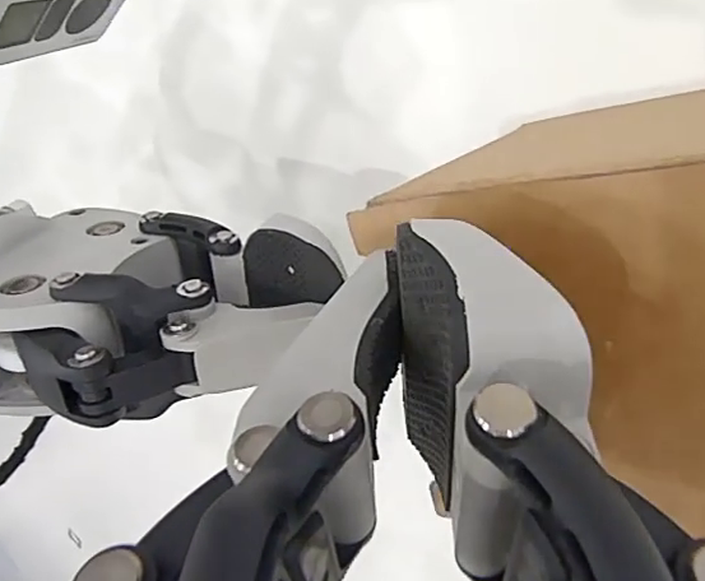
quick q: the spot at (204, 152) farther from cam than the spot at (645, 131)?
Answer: yes
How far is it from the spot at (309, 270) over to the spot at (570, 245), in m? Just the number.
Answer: 0.09
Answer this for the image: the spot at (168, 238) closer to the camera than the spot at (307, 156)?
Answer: yes
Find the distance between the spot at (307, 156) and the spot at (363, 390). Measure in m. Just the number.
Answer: 0.17
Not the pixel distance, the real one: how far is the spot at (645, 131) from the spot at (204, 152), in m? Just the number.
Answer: 0.22
